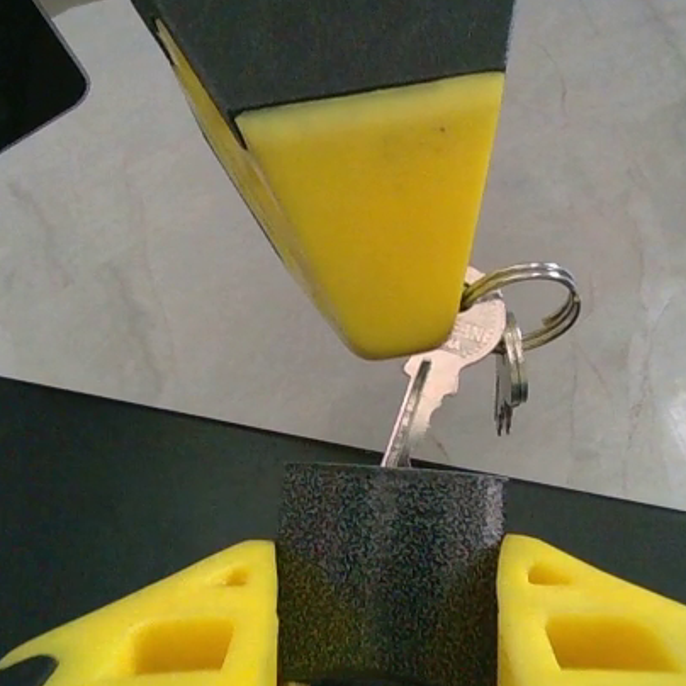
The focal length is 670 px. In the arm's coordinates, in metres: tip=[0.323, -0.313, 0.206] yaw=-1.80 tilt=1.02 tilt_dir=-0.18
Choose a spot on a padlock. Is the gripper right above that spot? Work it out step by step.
Padlock: pixel (389, 557)
Going straight down, the gripper lands at: (388, 582)
Gap right in the image ≈ 0.001 m
Gap up in the image ≈ 0.001 m
Image right, in the arm's axes = (cos(yaw), sin(yaw)) = (cos(-1.80), sin(-1.80)) = (-0.227, -0.974)
Image up, in the arm's axes = (-sin(yaw), cos(yaw)) = (0.974, -0.227)
Move = gap right × image right + gap up × image up = 0.001 × (-0.227, -0.974) + 0.001 × (0.974, -0.227) = (0.001, -0.001) m
New position = tip + move = (0.323, -0.313) + (0.001, -0.001) = (0.324, -0.314) m
Distance to move = √(0.001² + (-0.001)²) = 0.001 m
Lined up (within 0.02 m)? 0.001 < 0.02, so yes
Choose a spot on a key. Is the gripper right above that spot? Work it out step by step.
Key: pixel (425, 398)
Going straight down, the gripper lands at: (388, 582)
Gap right in the image ≈ 0.006 m
Gap up in the image ≈ 0.025 m
Image right, in the arm's axes = (cos(yaw), sin(yaw)) = (cos(-1.80), sin(-1.80)) = (-0.227, -0.974)
Image up, in the arm's axes = (-sin(yaw), cos(yaw)) = (0.974, -0.227)
Move = gap right × image right + gap up × image up = 0.006 × (-0.227, -0.974) + 0.025 × (0.974, -0.227) = (0.023, -0.012) m
New position = tip + move = (0.323, -0.313) + (0.023, -0.012) = (0.346, -0.325) m
Distance to move = √(0.023² + (-0.012)²) = 0.026 m
Lined up (within 0.02 m)? 0.026 ≥ 0.02, so no
